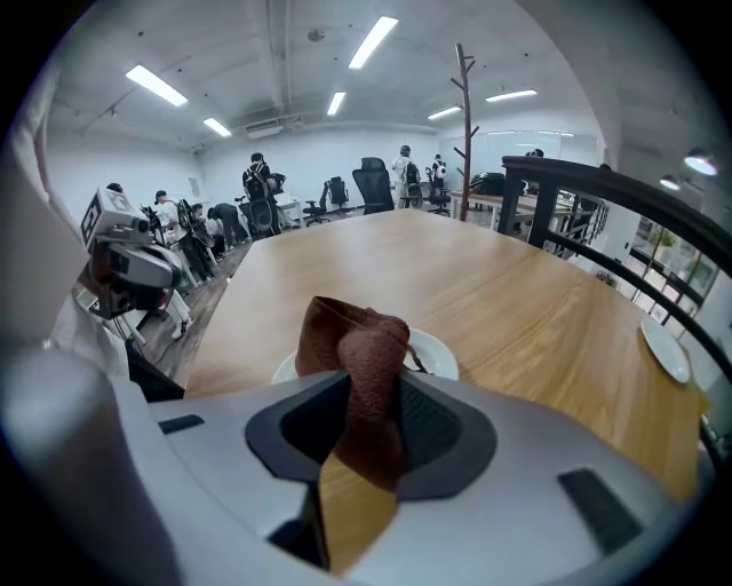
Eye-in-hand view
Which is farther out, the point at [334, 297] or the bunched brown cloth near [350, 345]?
the point at [334, 297]

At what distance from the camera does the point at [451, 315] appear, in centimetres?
22.2 cm

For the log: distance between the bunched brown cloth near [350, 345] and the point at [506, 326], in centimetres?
21.1 cm

